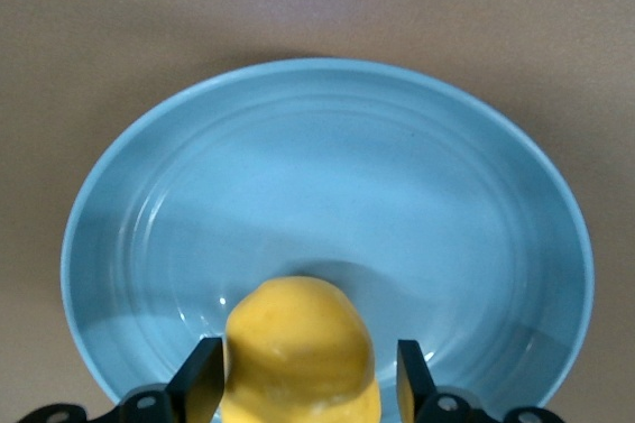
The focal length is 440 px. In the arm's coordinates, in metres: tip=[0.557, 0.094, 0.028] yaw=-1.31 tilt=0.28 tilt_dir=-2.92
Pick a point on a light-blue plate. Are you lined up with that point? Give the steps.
Light-blue plate: at (365, 176)
Where the gripper would land: (313, 359)
Offset right in the picture ≈ 0.020 m
Offset up in the picture ≈ 0.065 m
Picture right, in the arm's axes = (cos(yaw), sin(yaw)) = (cos(-1.31), sin(-1.31)) = (0.258, -0.966)
Picture up, in the arm's axes = (-sin(yaw), cos(yaw)) = (0.966, 0.258)
Move = offset right * picture right + offset up * picture up = 0.020 * (0.258, -0.966) + 0.065 * (0.966, 0.258) = (0.068, -0.003) m
New position = tip + move = (0.557, 0.094) + (0.068, -0.003) = (0.625, 0.091) m
Length of the move = sqrt(0.068^2 + (-0.003)^2) = 0.068 m
Lined up (within 0.02 m)? 0.068 >= 0.02, so no
